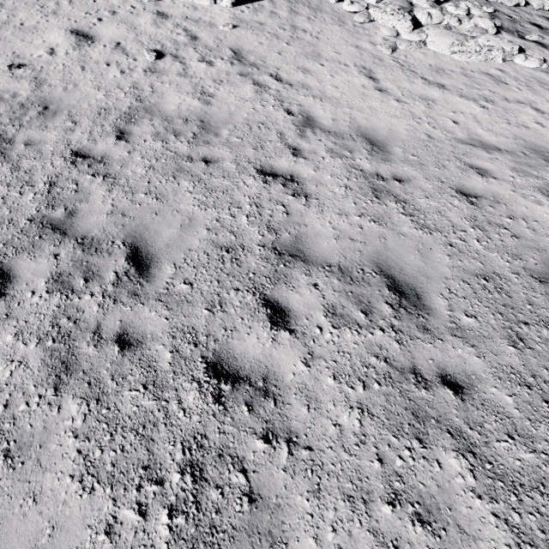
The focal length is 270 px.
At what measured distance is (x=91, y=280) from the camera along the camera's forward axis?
4.11 m

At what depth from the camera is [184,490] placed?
2674 millimetres

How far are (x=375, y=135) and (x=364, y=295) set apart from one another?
4.80m

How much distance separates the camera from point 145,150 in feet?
20.2

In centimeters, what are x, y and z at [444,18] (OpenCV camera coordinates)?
(686, -1032, 1106)

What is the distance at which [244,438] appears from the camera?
9.67 feet

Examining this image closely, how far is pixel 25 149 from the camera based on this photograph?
608 cm

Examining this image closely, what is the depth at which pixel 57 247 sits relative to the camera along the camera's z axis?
14.7ft

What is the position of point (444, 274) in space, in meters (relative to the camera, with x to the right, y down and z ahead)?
(2.70, 0.01, 4.36)

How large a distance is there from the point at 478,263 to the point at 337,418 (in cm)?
351

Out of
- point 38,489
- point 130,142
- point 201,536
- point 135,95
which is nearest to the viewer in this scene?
point 201,536

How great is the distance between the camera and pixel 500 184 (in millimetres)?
5824

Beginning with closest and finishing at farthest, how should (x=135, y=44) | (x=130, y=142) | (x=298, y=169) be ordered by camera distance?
(x=298, y=169) < (x=130, y=142) < (x=135, y=44)

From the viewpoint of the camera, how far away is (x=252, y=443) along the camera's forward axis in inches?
115

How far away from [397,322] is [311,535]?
8.36 ft

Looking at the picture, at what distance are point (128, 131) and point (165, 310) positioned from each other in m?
5.19

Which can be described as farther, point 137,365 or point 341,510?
point 137,365

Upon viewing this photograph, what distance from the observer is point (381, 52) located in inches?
376

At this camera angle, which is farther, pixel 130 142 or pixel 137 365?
pixel 130 142

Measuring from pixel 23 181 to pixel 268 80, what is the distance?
6772 mm

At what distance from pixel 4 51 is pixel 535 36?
19.1 metres

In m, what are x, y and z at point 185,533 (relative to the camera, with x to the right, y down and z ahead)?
(-0.80, 2.35, 2.49)

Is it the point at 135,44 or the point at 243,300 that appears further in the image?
the point at 135,44
